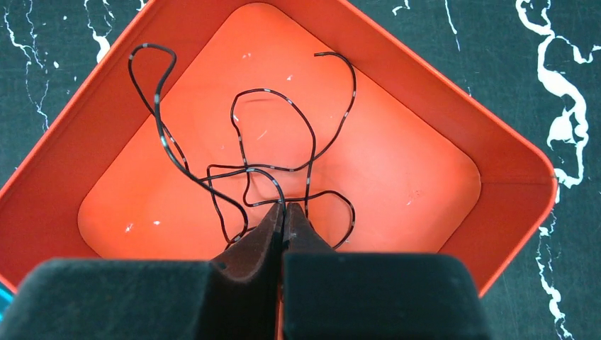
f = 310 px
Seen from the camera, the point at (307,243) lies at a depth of 3.6 in.
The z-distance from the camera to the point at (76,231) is 7.2 in.
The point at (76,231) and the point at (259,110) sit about 5.1 in from each other.
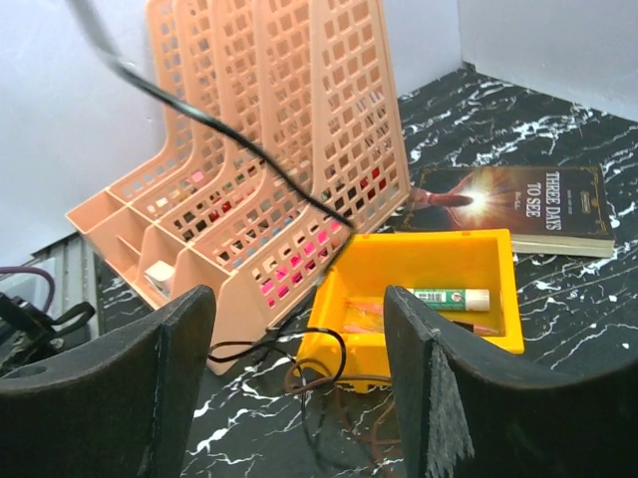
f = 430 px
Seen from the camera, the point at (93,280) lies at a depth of 23.8 in.
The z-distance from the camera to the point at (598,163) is 20.0 in.
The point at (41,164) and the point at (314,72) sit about 18.2 in from each other.
